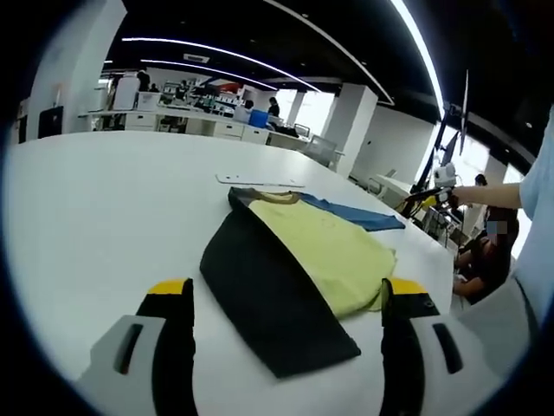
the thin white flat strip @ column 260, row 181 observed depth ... 515 mm
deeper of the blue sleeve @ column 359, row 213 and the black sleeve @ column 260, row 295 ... the blue sleeve
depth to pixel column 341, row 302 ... 193 mm
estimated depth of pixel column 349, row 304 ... 191 mm
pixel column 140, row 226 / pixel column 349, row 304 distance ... 305 mm
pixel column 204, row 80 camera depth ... 4979 mm
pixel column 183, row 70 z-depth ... 4335 mm
